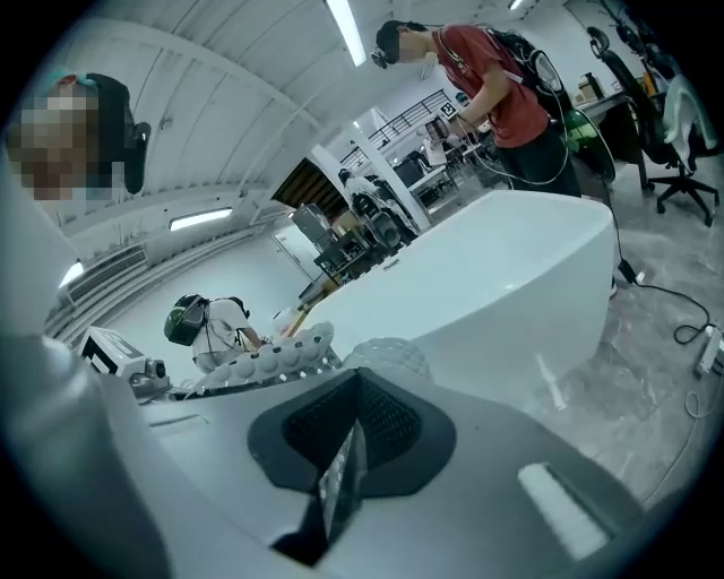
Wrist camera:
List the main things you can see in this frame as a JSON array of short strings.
["white tub", "people", "backpacks", "office chair", "desks", "power strip", "cables", "ceiling lights", "gripper"]
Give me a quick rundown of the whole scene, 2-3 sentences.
It's a fisheye view of an indoor workspace with white walls, strip lights on the ceiling and a shiny grey floor. A big white tub sits in the middle, with a person in a red shirt standing behind it and another in a white top off to the left. Desks, chairs and equipment fill the background, and the gripper takes up the bottom of the frame.
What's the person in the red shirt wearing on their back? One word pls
Backpack
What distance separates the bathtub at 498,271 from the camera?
0.4 meters
